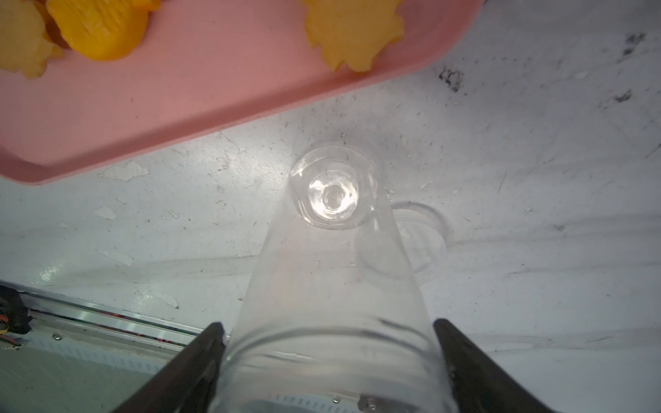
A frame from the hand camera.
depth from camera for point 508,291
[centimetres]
19.7 cm
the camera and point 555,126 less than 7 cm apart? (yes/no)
no
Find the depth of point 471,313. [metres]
0.213 m
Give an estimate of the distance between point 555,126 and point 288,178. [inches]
6.3 in
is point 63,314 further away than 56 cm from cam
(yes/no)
no
